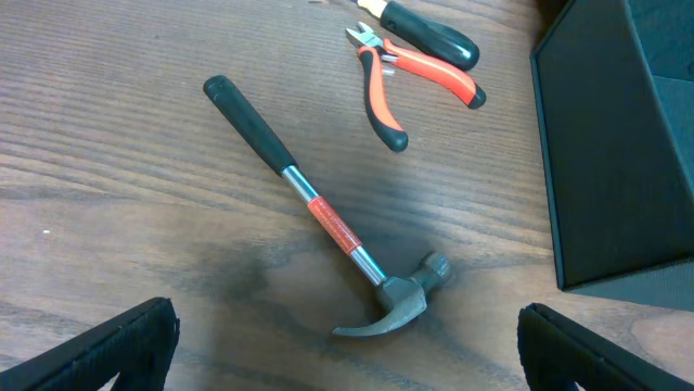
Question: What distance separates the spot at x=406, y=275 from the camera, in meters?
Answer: 0.186

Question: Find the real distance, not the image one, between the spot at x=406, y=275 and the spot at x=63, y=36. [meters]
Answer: 0.270

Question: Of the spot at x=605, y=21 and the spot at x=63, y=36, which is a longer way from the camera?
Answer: spot at x=63, y=36

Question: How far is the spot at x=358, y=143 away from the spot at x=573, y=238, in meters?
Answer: 0.131

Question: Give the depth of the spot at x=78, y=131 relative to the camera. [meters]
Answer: 0.204

